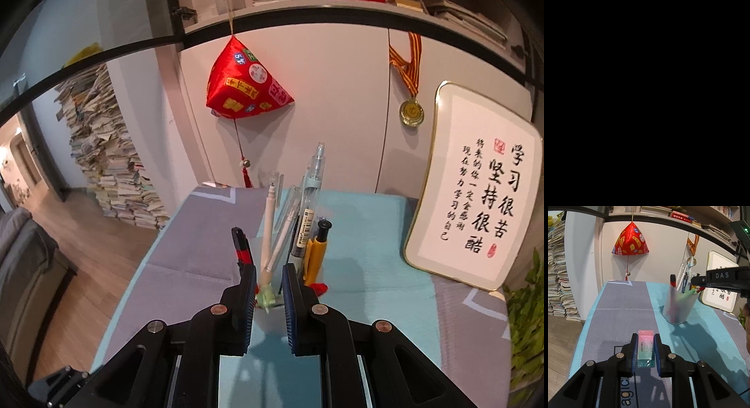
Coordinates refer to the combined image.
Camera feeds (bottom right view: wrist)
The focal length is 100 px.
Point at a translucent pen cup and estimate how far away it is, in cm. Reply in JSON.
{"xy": [679, 306], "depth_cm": 21.6}
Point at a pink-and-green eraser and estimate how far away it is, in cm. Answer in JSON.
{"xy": [645, 348], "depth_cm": 10.7}
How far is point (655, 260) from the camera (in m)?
0.55
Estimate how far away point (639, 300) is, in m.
0.31
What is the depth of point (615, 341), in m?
0.19
